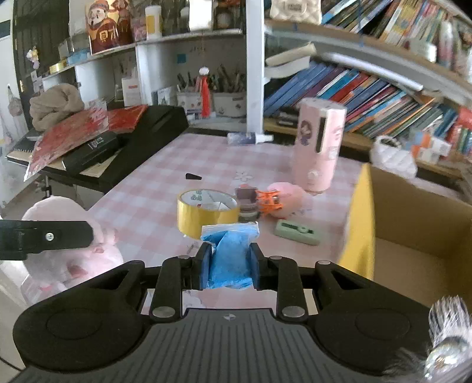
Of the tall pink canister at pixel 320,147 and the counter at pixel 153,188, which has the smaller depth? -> the tall pink canister
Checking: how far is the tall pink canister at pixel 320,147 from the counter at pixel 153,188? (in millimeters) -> ~317 millimeters
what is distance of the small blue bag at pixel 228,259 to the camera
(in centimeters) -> ~12 centimeters
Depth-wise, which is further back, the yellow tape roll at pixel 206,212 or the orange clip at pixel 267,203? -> the orange clip
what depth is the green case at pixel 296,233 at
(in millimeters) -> ~301 millimeters
